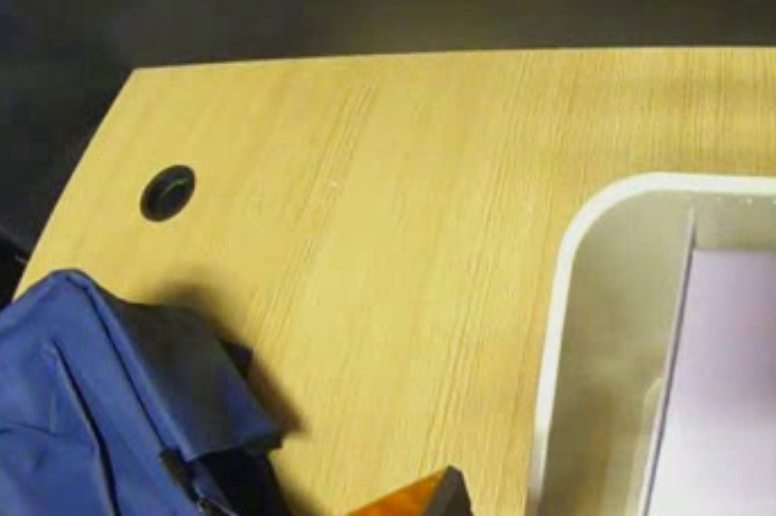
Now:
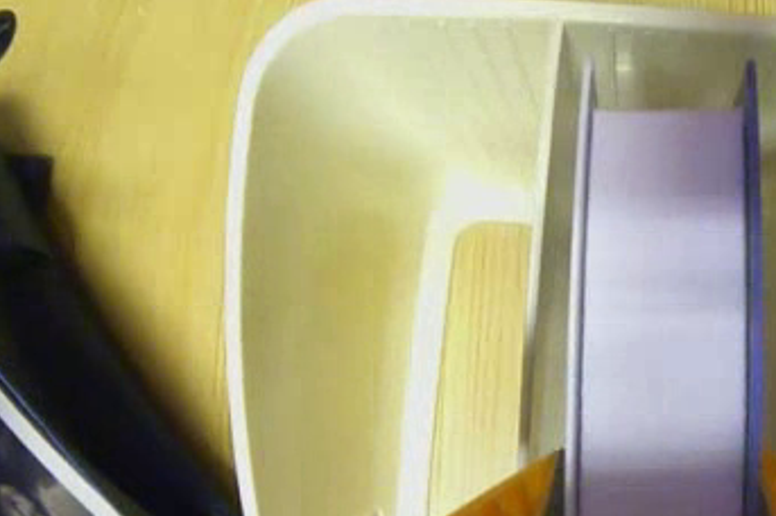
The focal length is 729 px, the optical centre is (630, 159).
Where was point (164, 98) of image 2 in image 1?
[363, 270]
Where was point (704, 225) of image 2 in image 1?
moved
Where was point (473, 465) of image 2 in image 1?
out of view
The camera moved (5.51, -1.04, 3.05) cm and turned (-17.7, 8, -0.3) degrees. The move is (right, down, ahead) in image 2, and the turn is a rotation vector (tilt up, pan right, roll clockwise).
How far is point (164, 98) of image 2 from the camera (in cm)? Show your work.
In image 1: (363, 270)
Lens distortion: too large to triangulate
Estimated depth ≈ 36.7 cm
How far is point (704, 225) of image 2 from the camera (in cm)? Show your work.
In image 1: it moved, so can't triangulate
Estimated depth ≈ 14.0 cm
